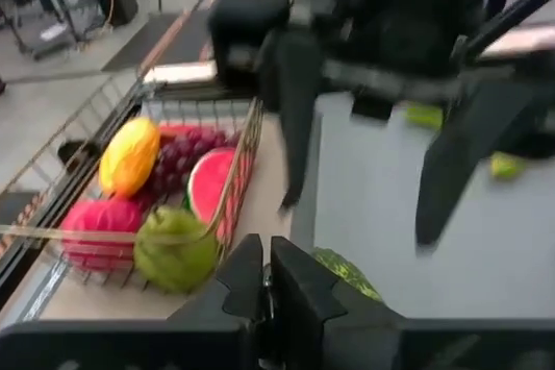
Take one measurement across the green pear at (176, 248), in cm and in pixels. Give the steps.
Actual size ≈ 7.0 cm
Edge pixels: (154, 284), (196, 218)
Size in the image = √((196 − 154)² + (284 − 218)²) = 78 px
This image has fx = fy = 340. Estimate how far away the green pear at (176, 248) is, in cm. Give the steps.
Depth = focal length × actual size / size in the image = 340 × 7.0 / 78 = 30.5 cm
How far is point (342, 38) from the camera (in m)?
0.154
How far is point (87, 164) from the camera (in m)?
0.483
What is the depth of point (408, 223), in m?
0.344
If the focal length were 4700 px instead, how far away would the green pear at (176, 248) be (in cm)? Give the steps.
Depth = focal length × actual size / size in the image = 4700 × 7.0 / 78 = 421.8 cm
